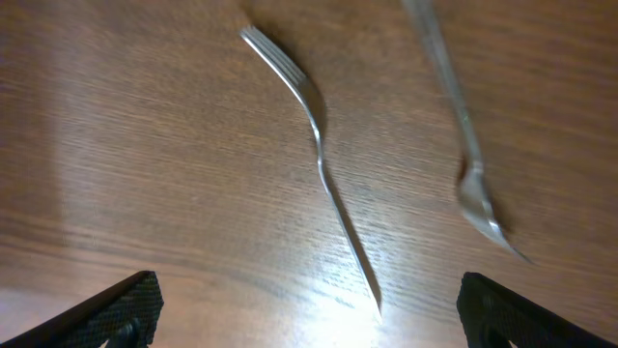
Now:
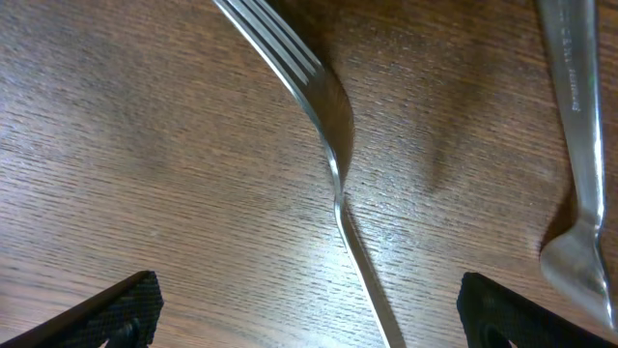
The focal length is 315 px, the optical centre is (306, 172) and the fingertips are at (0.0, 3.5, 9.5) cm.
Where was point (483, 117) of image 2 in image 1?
[403, 105]
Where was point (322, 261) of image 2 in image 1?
[313, 213]
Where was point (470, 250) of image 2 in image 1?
[412, 198]
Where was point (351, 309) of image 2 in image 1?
[335, 253]
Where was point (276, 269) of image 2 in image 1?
[280, 222]
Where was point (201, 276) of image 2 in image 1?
[226, 233]
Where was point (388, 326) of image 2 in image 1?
[365, 267]
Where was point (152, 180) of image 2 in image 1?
[196, 158]
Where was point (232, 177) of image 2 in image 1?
[251, 152]
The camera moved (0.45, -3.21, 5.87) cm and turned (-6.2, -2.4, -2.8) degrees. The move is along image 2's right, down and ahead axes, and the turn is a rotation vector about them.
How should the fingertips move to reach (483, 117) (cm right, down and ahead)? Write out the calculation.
Match in image 1: (403, 105)
Lens distortion: small
With the camera's turn undone = (403, 105) rotated by (6.2, 2.4, 2.8) degrees = (425, 73)
Shift in x = 425 − 483 = -58 px
Pixels from centre = 425 − 306 = 119 px
Depth = (focal length × move right − pixels from centre × move ahead) / shift = (315 × 0.45 − 119 × 5.87) / (-58) = (141.75 − 698.53) / (-58) = -556.78 / (-58) = 9.6 cm
Right of the camera = (x − centre x) × depth / focal length = (483 − 306) × 9.6 / 315 = 5.4 cm
Down from the camera = (y − centre y) × depth / focal length = (117 − 172) × 9.6 / 315 = -1.7 cm
Offset = (right, down, depth) − fingertips = (5.4, -1.7, 9.6) − (0.0, 3.5, 9.5) = (5.4, -5.2, 0.1) cm
Between the fingers? no
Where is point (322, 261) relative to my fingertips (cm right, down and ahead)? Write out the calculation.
Match in image 1: (313, 213)
Lens distortion: small
With the camera's turn undone = (313, 213) rotated by (6.2, 2.4, 2.8) degrees = (325, 179)
Shift in y = 179 − 261 = -82 px
Pixels from centre = 179 − 172 = 7 px
Depth = (focal length × move down − pixels from centre × move ahead) / shift = (315 × (-3.21) − 7 × 5.87) / (-82) = (-1011.15 − 41.09) / (-82) = -1052.24 / (-82) = 12.8 cm
Right of the camera = (x − centre x) × depth / focal length = (322 − 306) × 12.8 / 315 = 0.7 cm
Down from the camera = (y − centre y) × depth / focal length = (261 − 172) × 12.8 / 315 = 3.6 cm
Offset = (right, down, depth) − fingertips = (0.7, 3.6, 12.8) − (0.0, 3.5, 9.5) = (0.7, 0.1, 3.3) cm
Between the fingers? no
